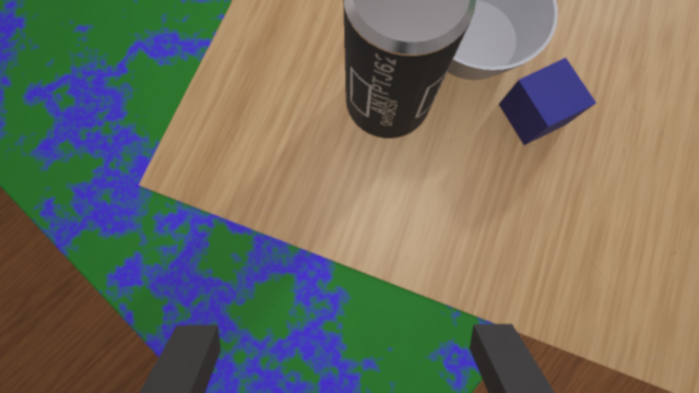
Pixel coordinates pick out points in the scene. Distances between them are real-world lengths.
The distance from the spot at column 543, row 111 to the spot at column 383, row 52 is 13.8 cm.
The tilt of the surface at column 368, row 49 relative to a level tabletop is 90°.
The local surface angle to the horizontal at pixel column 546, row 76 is 0°.
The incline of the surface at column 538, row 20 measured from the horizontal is 71°.
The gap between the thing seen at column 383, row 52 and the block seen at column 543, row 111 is 5.4 cm.
